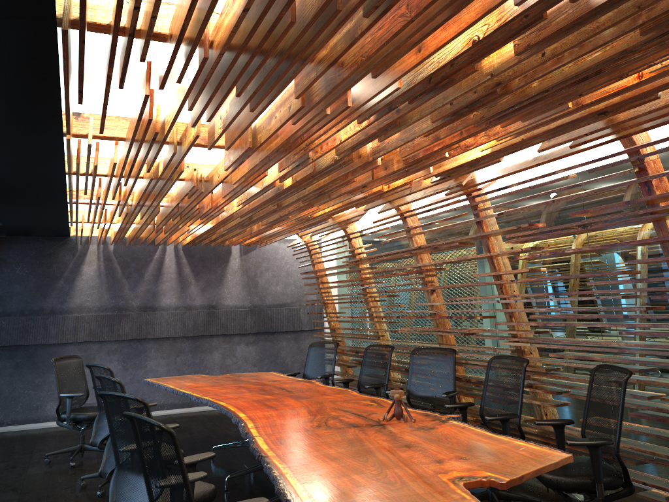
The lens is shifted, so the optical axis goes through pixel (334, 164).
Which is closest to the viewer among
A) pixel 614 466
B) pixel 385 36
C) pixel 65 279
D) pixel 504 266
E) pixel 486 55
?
pixel 385 36

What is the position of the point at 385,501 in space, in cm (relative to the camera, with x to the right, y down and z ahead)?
(24, 158, 269)

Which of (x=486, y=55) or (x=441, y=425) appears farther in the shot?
(x=441, y=425)

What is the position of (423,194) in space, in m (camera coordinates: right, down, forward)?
(0.98, 0.32, 6.28)

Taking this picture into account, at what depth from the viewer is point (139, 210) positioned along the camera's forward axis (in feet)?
22.6

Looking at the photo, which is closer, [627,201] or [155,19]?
[155,19]

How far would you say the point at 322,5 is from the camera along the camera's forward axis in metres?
2.34

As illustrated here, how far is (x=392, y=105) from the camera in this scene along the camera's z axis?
360cm

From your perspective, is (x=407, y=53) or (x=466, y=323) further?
(x=466, y=323)

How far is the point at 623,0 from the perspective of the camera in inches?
94.3

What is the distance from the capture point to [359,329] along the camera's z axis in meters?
8.47

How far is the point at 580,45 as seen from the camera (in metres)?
2.94

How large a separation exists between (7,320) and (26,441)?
2.03 m

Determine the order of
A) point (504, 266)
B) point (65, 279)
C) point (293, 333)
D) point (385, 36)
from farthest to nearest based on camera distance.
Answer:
point (293, 333)
point (65, 279)
point (504, 266)
point (385, 36)

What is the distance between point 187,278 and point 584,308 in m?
7.71

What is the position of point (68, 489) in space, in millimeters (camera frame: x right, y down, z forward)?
(-2713, 3310, 5852)

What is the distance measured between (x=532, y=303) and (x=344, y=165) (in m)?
3.20

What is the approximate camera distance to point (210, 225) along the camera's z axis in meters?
8.39

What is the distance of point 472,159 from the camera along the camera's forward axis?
502 centimetres

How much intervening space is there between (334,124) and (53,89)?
5.76 ft

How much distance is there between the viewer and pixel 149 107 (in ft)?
11.9

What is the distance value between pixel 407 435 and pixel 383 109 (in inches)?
90.3

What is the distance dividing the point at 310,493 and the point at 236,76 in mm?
2148
